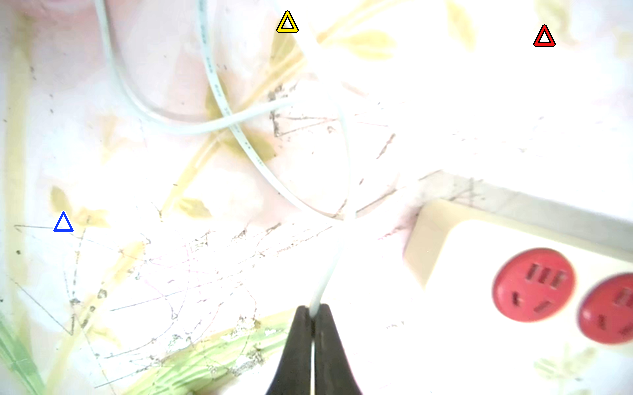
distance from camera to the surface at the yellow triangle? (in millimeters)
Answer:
108
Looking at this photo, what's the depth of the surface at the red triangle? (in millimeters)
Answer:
107
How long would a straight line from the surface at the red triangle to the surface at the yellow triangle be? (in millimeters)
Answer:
125
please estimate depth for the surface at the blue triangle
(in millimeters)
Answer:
137
